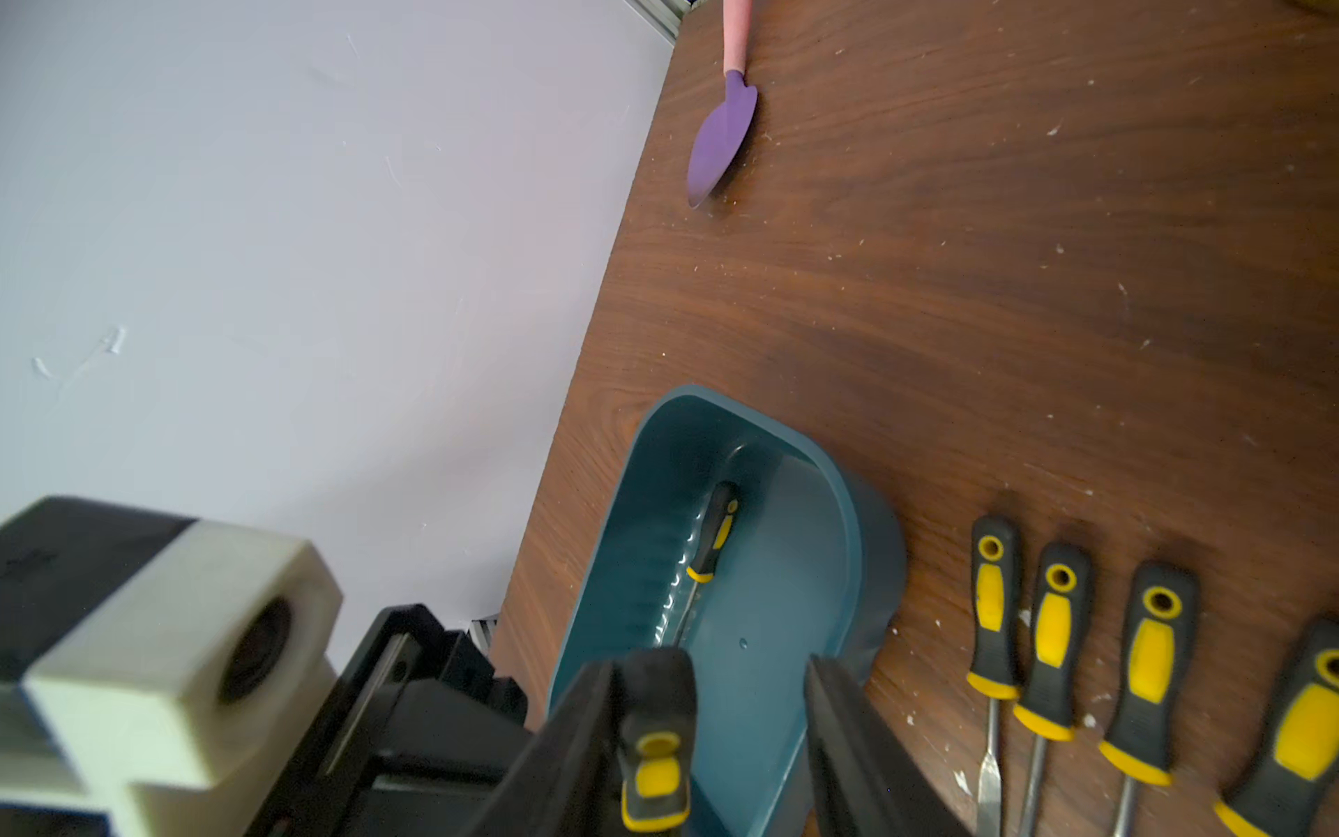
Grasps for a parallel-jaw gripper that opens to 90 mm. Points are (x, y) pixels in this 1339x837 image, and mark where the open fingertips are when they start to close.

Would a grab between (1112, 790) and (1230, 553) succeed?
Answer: Yes

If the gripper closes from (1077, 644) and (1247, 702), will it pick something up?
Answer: No

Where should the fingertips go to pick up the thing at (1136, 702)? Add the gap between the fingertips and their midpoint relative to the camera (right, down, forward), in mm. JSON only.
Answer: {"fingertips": [[1149, 818], [1177, 528]], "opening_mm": 85, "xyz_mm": [152, 74, 149]}

